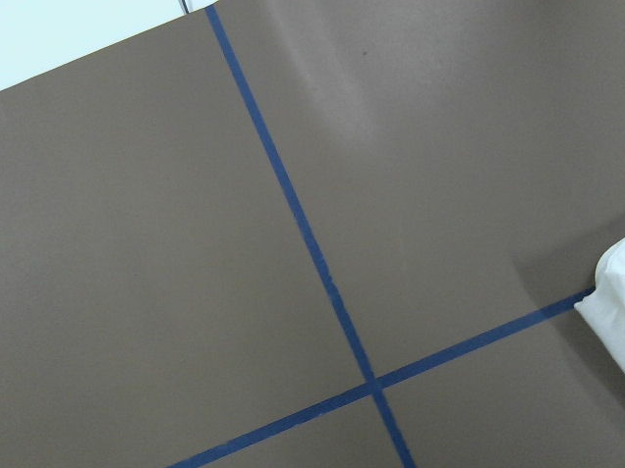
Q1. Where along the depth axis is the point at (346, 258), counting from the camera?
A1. 40.0 cm.

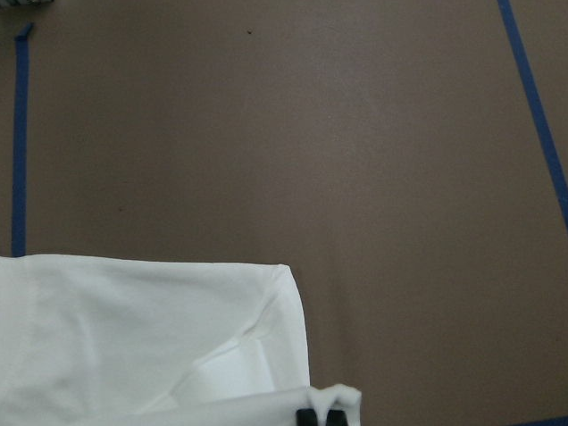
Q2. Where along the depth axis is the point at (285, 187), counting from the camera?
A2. 30.8 cm.

